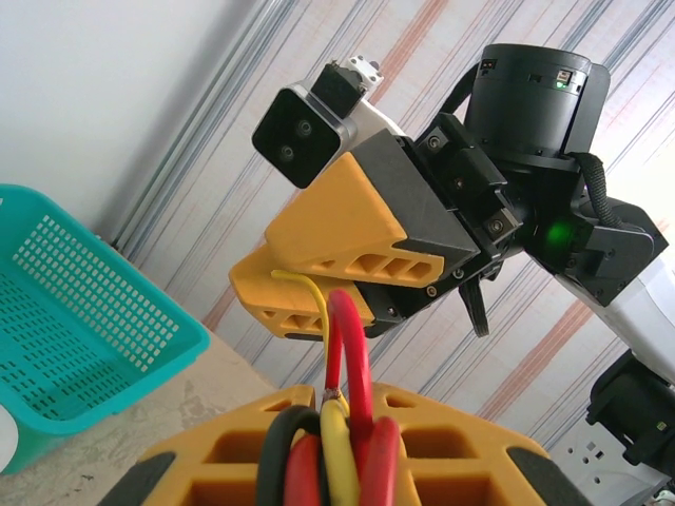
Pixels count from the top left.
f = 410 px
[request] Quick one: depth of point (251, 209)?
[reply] Close to 809mm.
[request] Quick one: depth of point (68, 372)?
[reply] Close to 485mm.
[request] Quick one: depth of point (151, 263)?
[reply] Close to 859mm.
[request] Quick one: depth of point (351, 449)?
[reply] Close to 69mm.
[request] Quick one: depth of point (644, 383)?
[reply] Close to 391mm.
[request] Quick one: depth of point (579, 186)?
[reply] Close to 233mm.
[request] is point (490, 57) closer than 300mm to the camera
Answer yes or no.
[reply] Yes.
